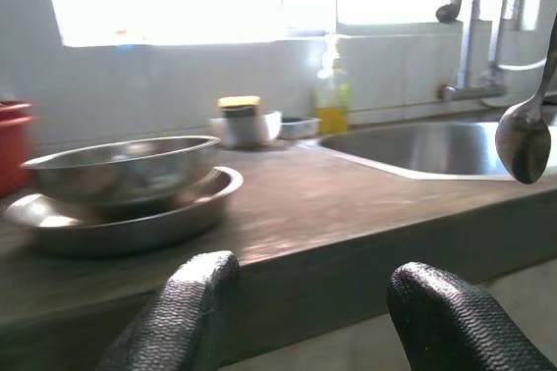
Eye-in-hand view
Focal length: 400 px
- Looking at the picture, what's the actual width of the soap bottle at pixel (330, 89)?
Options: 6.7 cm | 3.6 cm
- 6.7 cm
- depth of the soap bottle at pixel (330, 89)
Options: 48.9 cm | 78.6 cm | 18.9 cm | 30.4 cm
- 78.6 cm
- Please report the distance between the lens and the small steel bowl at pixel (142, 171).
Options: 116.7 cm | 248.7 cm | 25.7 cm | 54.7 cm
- 25.7 cm
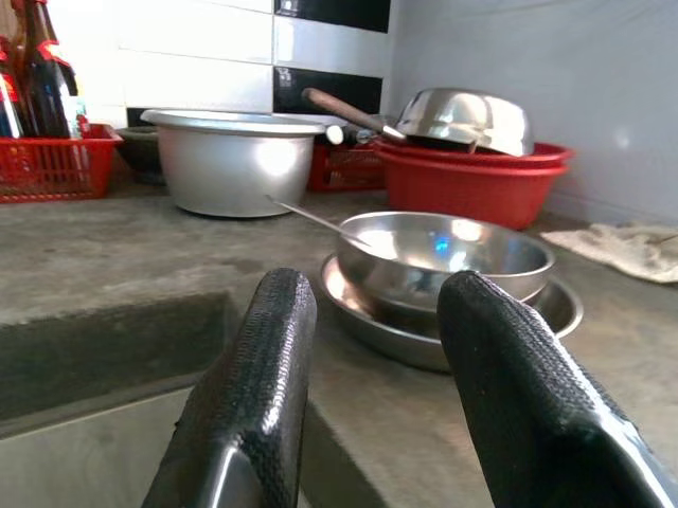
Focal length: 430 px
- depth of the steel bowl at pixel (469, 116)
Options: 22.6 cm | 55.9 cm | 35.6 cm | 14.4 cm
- 55.9 cm
